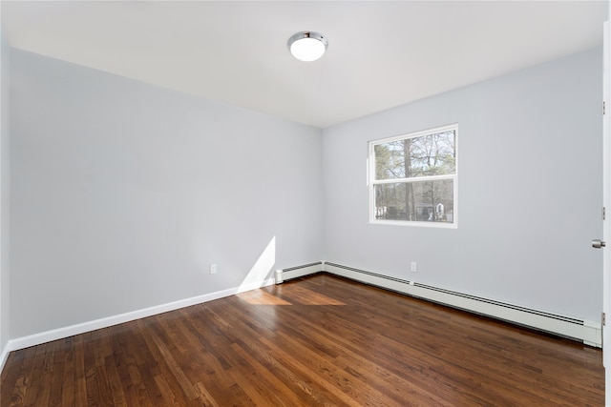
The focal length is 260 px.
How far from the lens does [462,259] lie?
2.91m

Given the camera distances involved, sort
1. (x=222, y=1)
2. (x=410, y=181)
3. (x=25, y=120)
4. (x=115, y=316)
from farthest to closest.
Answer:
(x=410, y=181)
(x=115, y=316)
(x=25, y=120)
(x=222, y=1)

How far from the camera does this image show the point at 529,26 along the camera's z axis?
189cm

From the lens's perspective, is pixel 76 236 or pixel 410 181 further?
pixel 410 181

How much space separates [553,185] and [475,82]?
4.20 ft

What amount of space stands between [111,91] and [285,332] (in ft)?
9.55

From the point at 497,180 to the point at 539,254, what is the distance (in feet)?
2.56

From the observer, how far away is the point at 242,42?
6.82 feet

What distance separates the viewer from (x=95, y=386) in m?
1.75

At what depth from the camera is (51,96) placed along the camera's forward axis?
2.29 m

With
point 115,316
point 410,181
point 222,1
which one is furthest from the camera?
point 410,181

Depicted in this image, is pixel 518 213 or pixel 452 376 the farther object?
pixel 518 213

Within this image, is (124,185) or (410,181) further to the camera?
(410,181)

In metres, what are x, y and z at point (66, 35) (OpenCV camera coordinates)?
(-1.84, -1.30, 2.00)

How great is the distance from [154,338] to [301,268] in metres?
2.24

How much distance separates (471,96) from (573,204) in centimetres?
141

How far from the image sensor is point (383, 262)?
12.1ft

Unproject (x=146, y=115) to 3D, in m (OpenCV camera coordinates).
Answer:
(-1.70, -0.94, 2.78)

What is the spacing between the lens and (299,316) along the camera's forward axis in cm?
276

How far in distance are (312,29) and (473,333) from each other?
2.93 meters

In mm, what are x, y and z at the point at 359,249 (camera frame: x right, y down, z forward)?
(832, 706, 3998)

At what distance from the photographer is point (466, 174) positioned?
2.89m

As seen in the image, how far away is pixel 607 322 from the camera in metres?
1.26
